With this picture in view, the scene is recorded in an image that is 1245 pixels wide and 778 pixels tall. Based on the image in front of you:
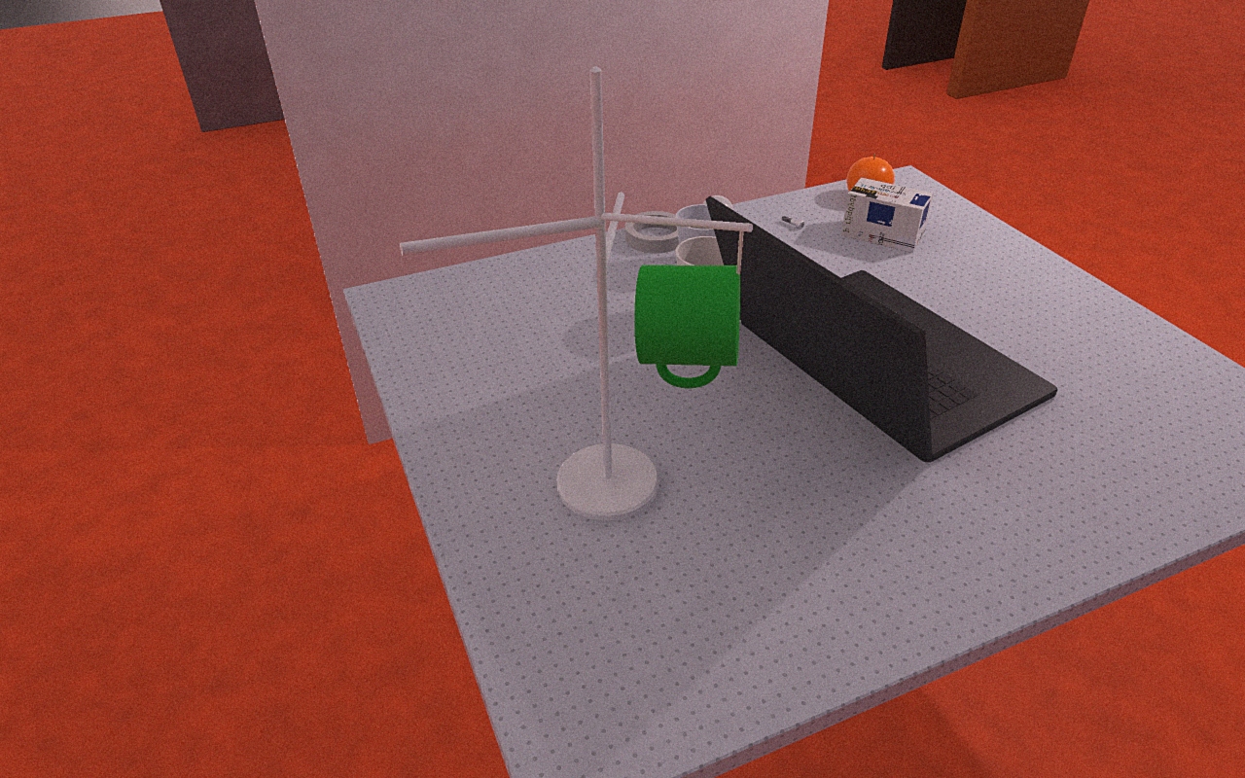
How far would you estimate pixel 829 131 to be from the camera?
336.4cm

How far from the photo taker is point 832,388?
1.144 metres

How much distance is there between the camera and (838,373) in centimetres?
109.8

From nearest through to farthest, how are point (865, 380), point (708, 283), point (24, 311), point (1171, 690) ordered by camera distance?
1. point (708, 283)
2. point (865, 380)
3. point (1171, 690)
4. point (24, 311)

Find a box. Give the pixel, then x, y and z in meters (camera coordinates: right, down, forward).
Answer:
(886, 214), at (0.426, -0.282, 1.419)

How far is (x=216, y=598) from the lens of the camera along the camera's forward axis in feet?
5.442

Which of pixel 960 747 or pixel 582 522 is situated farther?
pixel 960 747

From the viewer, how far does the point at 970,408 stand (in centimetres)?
110.5

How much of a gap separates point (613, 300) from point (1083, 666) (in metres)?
1.035

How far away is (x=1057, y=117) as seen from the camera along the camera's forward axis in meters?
3.452

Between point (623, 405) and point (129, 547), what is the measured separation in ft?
3.955

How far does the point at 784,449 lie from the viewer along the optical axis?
106.7 cm

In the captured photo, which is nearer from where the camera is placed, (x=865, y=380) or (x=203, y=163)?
(x=865, y=380)

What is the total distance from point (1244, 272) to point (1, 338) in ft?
11.317

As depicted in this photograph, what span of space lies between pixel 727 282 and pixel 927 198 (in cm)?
81.7

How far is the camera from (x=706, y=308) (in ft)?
2.397

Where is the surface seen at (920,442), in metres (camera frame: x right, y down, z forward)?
(0.346, 0.062, 1.021)

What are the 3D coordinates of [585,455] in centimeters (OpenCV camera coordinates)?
(-4.4, 7.9, 104.3)
